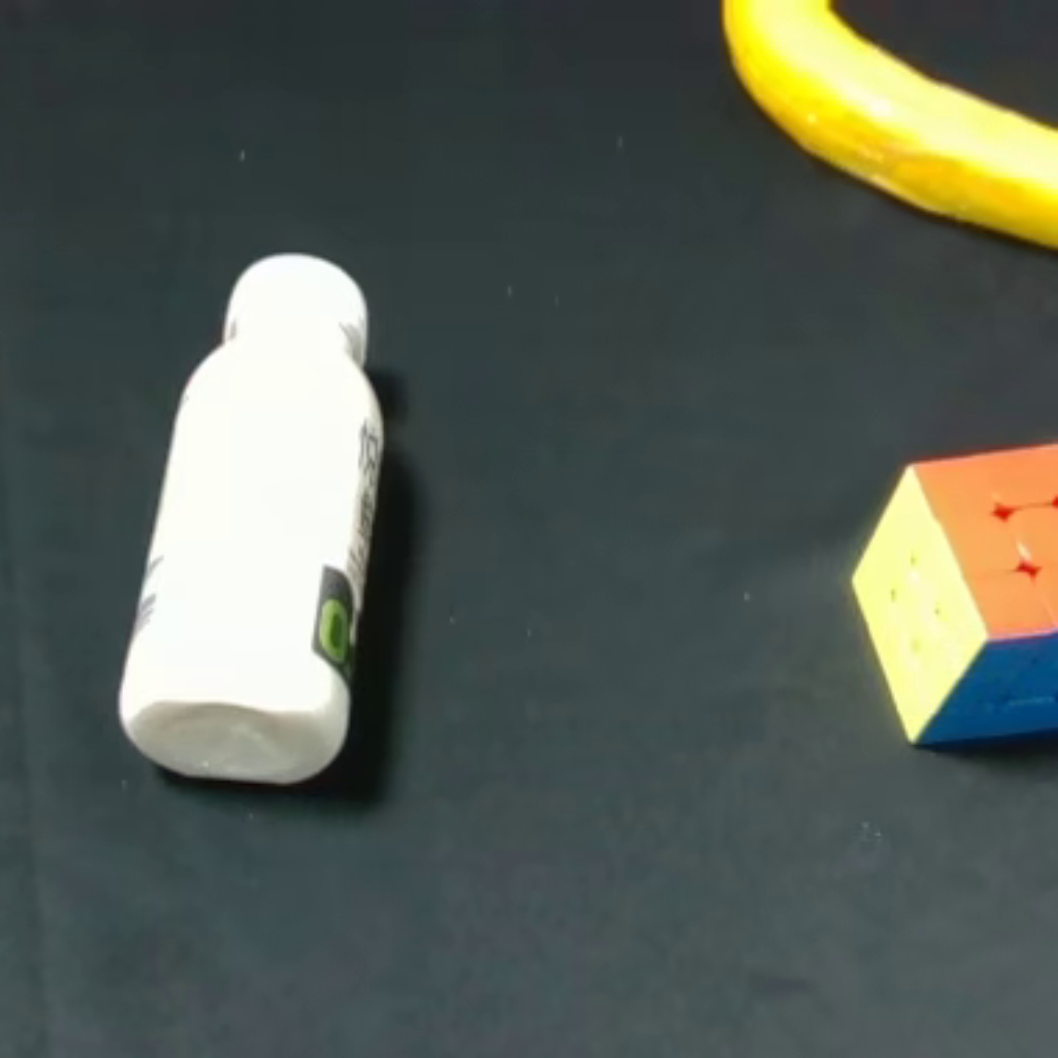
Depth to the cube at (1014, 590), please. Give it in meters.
0.422 meters or so.
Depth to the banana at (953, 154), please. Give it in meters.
0.549 meters or so.
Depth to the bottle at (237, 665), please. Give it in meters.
0.405 meters or so.
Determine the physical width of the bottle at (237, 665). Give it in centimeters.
5.5 centimeters wide.
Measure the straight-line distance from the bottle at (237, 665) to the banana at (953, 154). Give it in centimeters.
Estimated: 30.8 centimeters.
